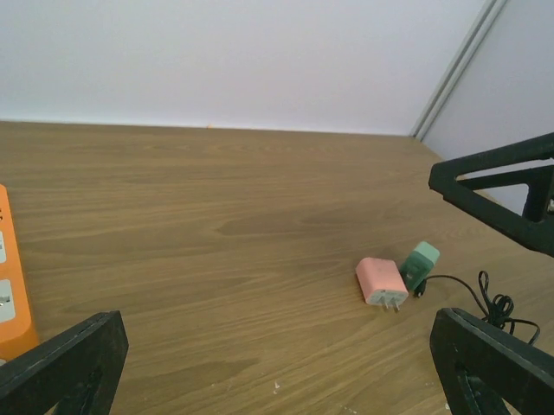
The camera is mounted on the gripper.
How big is the sideways gap from the hand to the orange power strip near [18, 333], and which way, in centimetres? Answer in a sentence.

Compared with the fingertips, the orange power strip near [18, 333] sits off to the side by 15.9 centimeters left.

how far till the fingertips are even with the orange power strip near [18, 333]
(Unit: centimetres) Answer in a sentence.

The remaining forward travel before the fingers are even with the orange power strip near [18, 333] is 8.3 centimeters.

wrist view, fingers at the orange power strip near [18, 333], up or down? Answer in a sentence.

Seen from the hand camera, aiming at the orange power strip near [18, 333] calls for a shift down.

